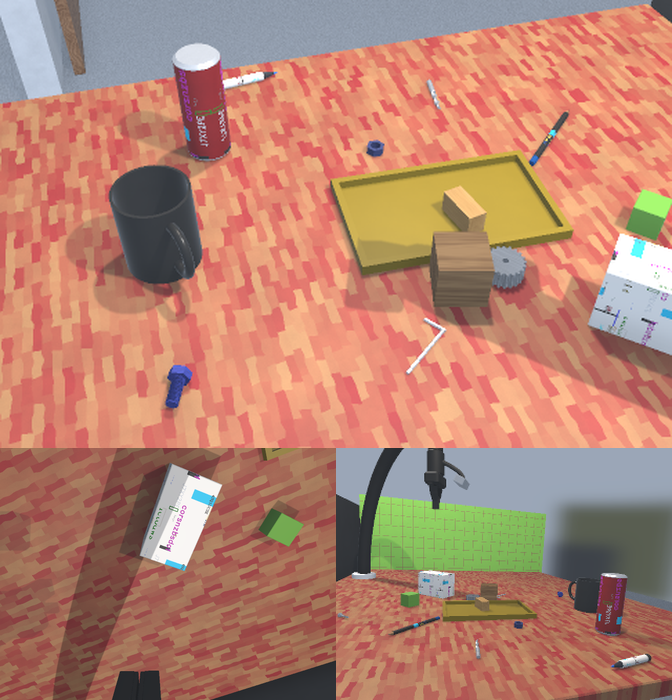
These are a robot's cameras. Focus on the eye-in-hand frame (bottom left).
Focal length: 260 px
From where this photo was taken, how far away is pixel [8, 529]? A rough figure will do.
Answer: 0.36 m
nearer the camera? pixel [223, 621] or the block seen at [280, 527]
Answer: The block seen at [280, 527]
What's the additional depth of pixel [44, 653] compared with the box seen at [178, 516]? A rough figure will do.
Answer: 0.17 m
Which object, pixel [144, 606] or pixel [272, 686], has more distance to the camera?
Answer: Pixel [272, 686]
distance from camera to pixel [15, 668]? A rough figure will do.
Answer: 0.46 m
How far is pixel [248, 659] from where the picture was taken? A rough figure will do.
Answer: 0.47 m
